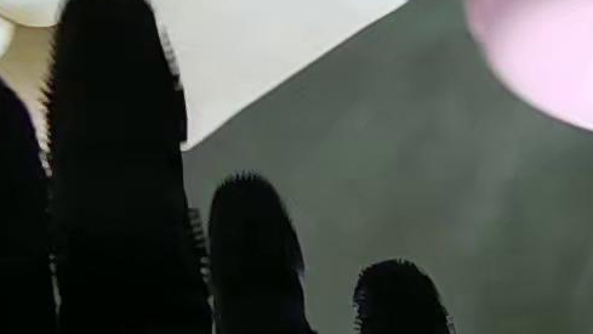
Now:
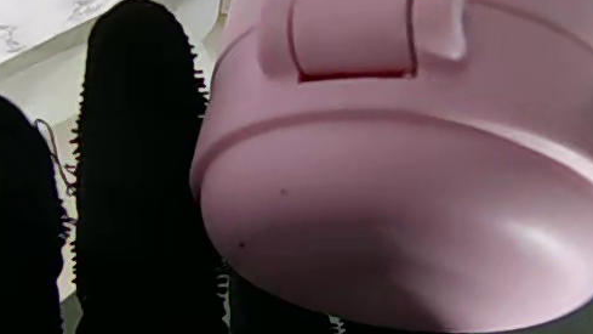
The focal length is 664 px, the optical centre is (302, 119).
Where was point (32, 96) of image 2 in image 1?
out of view
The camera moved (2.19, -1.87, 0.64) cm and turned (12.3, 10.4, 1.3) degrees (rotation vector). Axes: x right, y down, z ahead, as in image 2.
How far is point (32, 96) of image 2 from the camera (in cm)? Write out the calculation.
Match in image 1: out of view, so can't triangulate
Depth: about 61.8 cm
